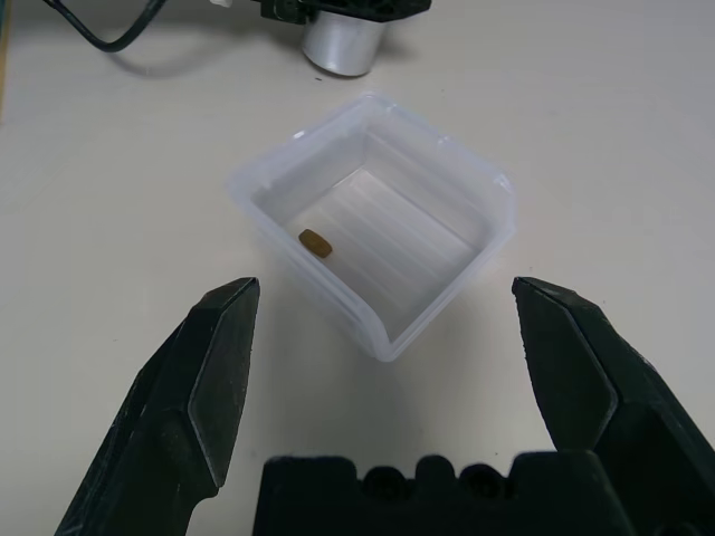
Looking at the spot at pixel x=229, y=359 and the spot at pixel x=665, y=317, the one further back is the spot at pixel x=665, y=317.
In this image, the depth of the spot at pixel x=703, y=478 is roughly 6 cm.
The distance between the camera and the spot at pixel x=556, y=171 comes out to 29 cm.
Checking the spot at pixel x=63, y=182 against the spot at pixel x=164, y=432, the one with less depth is the spot at pixel x=164, y=432.
